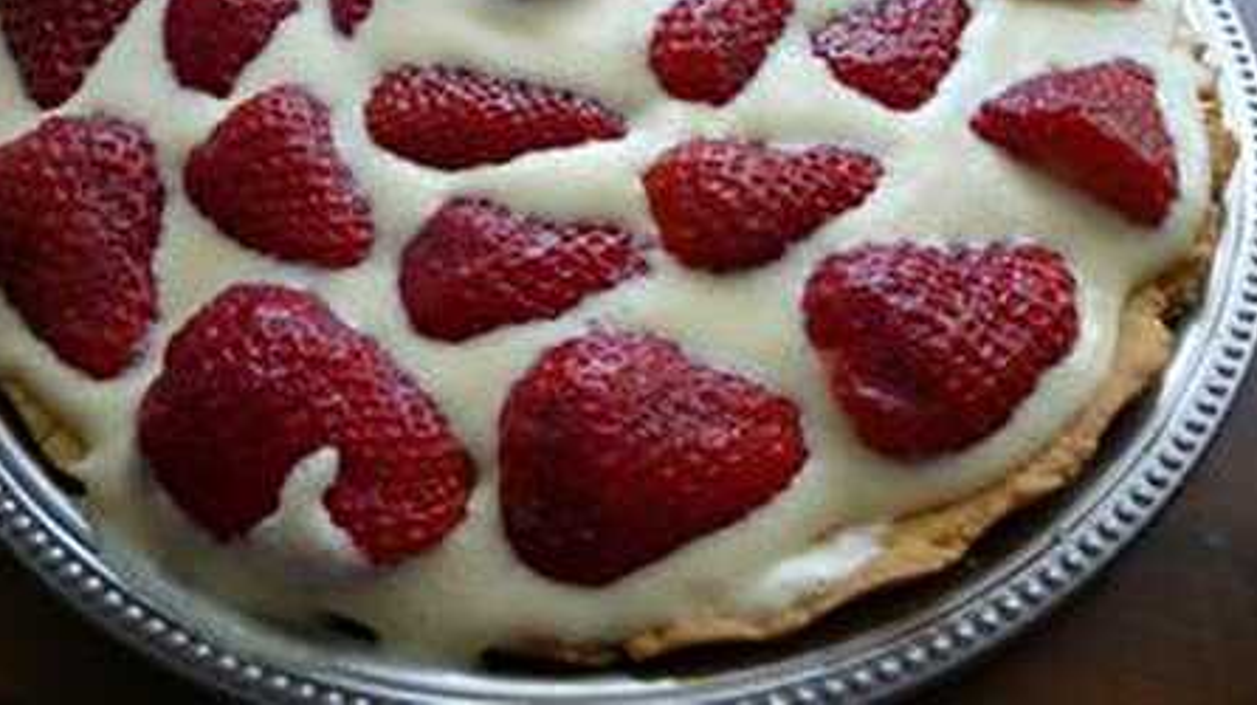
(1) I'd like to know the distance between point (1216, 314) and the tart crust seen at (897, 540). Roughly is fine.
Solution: Roughly 8 centimeters.
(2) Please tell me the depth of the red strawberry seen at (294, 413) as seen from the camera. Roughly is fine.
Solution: Roughly 51 centimeters.
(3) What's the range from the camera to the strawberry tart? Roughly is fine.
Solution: Roughly 55 centimeters.
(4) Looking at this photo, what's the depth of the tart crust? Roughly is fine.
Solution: Roughly 51 centimeters.
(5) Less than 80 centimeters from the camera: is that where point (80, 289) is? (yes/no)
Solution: Yes.
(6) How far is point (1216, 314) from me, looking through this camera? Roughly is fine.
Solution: Roughly 55 centimeters.
